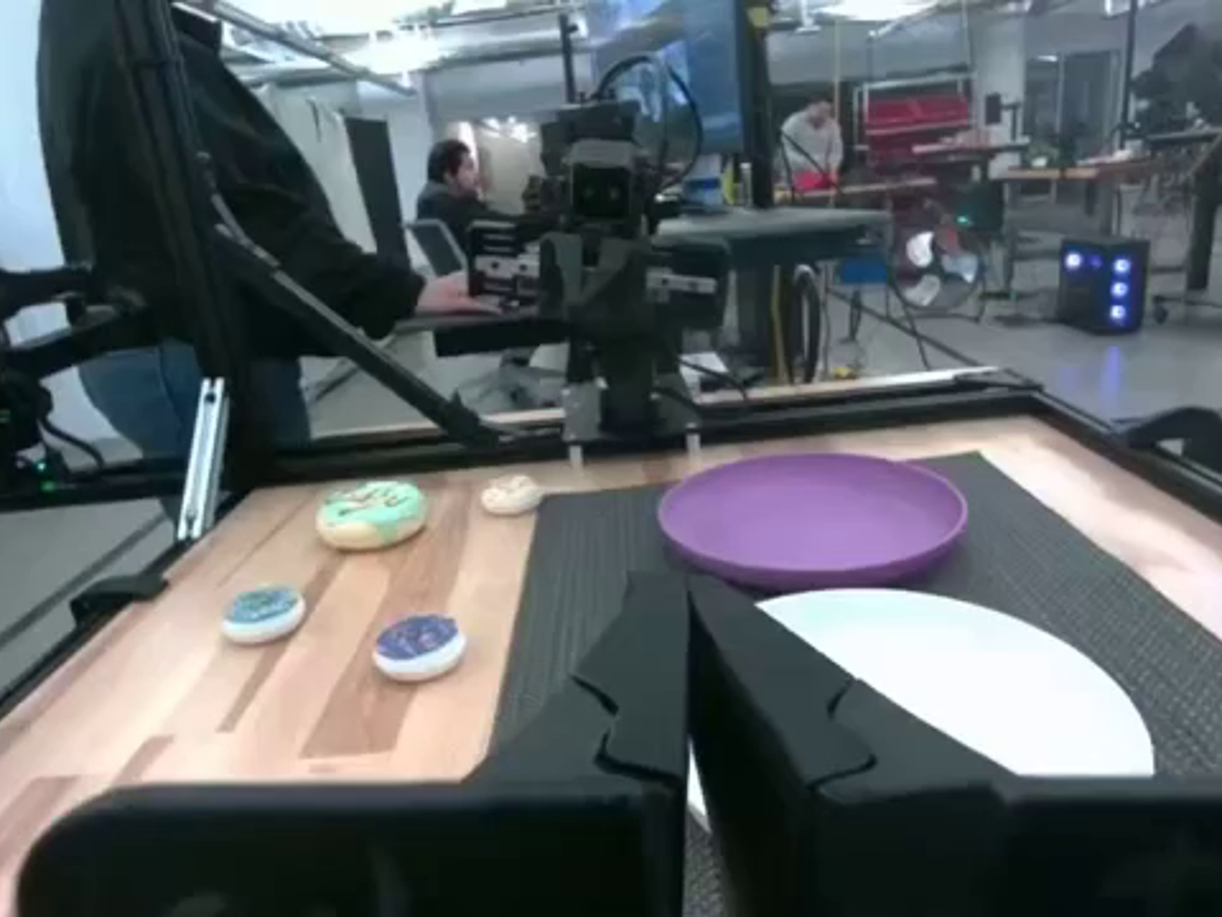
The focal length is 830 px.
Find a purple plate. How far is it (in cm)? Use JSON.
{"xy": [795, 523], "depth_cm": 56.4}
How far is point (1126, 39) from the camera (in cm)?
360.2
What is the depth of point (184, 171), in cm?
68.5
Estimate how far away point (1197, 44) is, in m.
3.53
